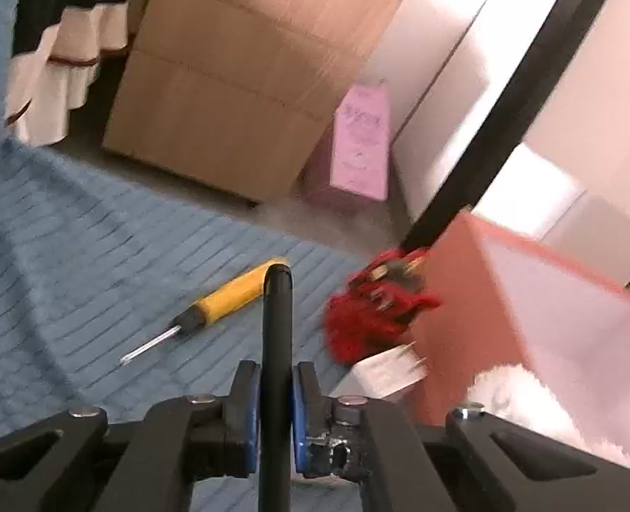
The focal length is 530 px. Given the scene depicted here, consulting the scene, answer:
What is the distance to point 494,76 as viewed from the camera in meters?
1.157

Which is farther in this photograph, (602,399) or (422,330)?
(602,399)

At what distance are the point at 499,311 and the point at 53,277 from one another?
1.030 feet

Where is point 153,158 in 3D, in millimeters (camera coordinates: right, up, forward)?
(-334, 203, 1059)

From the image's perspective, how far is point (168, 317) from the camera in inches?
14.27

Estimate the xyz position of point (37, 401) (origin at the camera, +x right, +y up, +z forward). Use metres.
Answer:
(-0.161, -0.087, 0.273)

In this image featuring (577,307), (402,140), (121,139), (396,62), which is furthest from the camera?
(402,140)

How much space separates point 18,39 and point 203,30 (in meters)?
0.505

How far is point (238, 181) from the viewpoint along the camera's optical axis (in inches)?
43.86

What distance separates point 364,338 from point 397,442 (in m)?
0.310

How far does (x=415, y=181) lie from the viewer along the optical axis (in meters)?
1.384

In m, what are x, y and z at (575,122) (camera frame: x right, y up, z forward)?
(0.234, 0.117, 0.423)

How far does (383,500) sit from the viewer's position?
69 mm

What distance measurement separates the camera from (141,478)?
0.070 m

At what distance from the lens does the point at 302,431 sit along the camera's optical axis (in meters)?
0.102

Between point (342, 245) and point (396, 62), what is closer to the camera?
point (342, 245)

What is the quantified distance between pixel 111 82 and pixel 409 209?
2.619 ft

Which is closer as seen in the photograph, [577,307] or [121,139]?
[577,307]

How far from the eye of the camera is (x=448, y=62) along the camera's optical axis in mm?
1402

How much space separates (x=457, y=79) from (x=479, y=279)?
1078 millimetres

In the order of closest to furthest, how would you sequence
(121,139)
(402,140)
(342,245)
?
(121,139) → (342,245) → (402,140)

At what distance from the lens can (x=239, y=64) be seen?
36.67 inches
